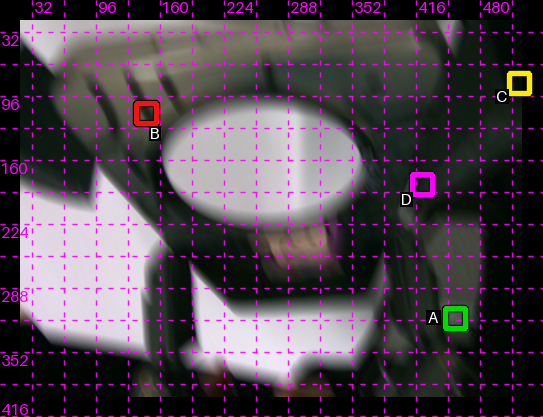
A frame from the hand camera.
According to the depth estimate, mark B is 6.9 centimeters from the camera.
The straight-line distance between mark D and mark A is 148.5 centimeters.
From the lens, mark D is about 8.4 centimeters away.
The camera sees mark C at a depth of 5.6 centimeters.
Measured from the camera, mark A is 131.9 centimeters away.
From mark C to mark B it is 6.8 centimeters.
